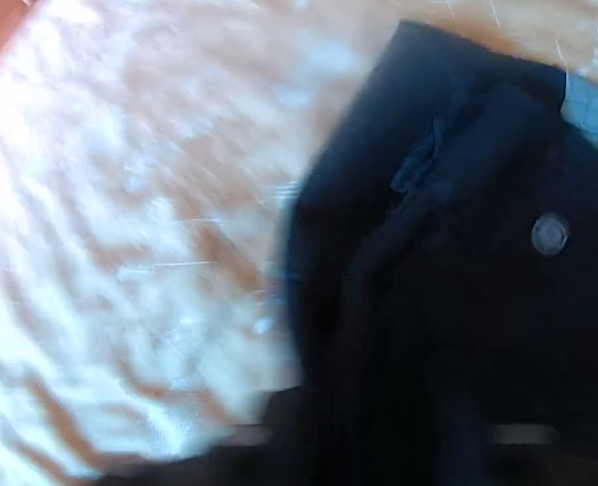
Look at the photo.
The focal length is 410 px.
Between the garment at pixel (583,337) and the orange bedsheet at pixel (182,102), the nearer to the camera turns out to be the garment.
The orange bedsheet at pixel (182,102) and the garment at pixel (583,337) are 23.0 centimetres apart.
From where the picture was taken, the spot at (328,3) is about 20.5 centimetres away.
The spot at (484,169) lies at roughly 13.2 centimetres from the camera.
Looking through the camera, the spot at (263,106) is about 20.0 centimetres away.
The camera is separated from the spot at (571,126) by 12.7 centimetres.
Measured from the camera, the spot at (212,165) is 20.2 centimetres away.
